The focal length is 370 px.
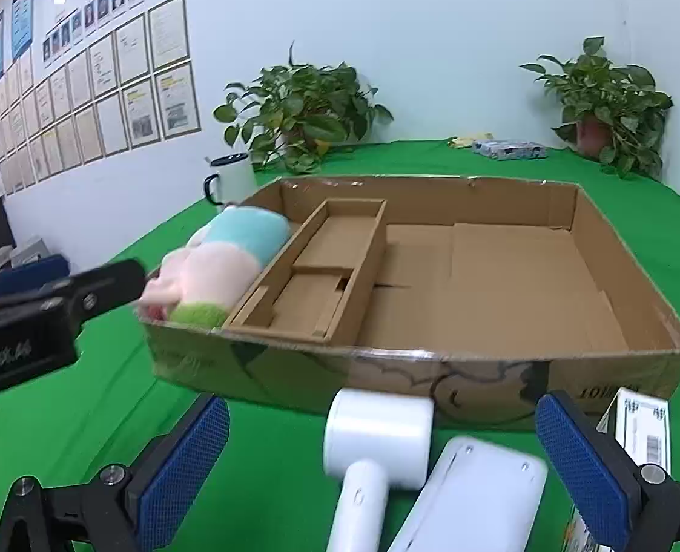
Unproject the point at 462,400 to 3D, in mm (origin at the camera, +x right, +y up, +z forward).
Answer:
(69, -71, 196)

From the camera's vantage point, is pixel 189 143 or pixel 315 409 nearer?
pixel 315 409

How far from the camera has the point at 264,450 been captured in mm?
224

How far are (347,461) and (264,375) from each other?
87 mm

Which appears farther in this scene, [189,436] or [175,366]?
[175,366]

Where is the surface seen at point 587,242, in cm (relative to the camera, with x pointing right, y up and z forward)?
(27.4, 4.0, 34.8)

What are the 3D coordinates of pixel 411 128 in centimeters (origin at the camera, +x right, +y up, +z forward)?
(21.5, 46.2, 108.6)

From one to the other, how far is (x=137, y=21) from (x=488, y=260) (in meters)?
1.714

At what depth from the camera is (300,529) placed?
0.172 m

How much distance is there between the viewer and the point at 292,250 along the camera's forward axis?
12.96 inches

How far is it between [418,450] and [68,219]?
2519mm

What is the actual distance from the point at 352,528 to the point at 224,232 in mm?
245

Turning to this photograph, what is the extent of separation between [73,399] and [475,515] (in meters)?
0.354

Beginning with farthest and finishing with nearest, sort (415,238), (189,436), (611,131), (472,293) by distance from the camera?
1. (611,131)
2. (415,238)
3. (472,293)
4. (189,436)

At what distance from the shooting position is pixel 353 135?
3.505ft

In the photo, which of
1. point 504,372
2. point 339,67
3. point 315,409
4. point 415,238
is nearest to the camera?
point 504,372

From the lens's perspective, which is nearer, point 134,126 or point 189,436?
point 189,436

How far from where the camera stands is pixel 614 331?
25.0cm

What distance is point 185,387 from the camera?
0.915 ft

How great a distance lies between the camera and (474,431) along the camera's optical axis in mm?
206

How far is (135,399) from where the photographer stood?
0.277 meters

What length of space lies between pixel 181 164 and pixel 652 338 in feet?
5.245

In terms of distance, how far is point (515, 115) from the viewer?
96.1 centimetres
